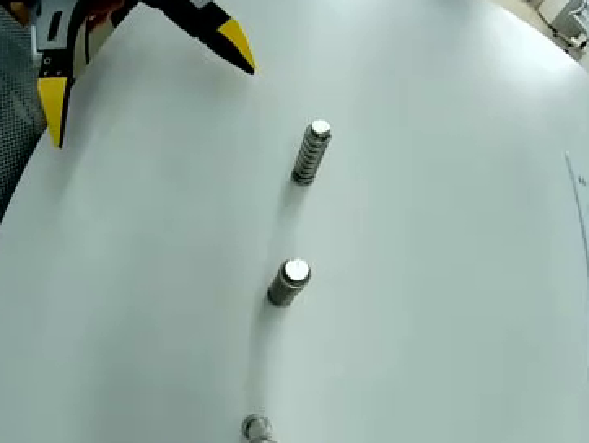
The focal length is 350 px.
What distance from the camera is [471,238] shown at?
10.57 inches

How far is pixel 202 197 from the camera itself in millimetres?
235

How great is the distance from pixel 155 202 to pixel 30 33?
22.0 cm

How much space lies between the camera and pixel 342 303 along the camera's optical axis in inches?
8.78

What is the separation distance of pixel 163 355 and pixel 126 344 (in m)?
0.03

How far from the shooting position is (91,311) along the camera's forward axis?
0.19m

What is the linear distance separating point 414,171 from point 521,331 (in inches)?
6.60

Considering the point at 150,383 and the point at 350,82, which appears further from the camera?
the point at 350,82

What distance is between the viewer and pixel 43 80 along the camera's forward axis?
16.6 centimetres

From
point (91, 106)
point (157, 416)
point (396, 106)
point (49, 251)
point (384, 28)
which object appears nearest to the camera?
point (157, 416)

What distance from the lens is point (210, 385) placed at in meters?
0.19

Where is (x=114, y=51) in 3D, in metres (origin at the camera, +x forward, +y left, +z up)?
(0.288, 0.172, 0.184)

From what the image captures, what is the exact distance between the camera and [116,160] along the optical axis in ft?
0.77

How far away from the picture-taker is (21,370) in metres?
0.16

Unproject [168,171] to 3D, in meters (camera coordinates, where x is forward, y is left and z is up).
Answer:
(0.239, 0.090, 0.039)

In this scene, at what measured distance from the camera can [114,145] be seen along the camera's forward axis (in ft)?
0.79

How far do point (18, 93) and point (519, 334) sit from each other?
491 mm

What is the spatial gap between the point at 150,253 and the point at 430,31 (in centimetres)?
45.2

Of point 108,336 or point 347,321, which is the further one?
point 347,321

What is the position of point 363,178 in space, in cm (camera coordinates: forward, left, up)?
(26.8, -5.4, 3.5)

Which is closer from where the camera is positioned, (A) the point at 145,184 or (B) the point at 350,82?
(A) the point at 145,184

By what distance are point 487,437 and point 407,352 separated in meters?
0.11

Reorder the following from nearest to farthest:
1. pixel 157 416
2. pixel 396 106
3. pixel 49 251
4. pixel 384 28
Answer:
pixel 157 416, pixel 49 251, pixel 396 106, pixel 384 28
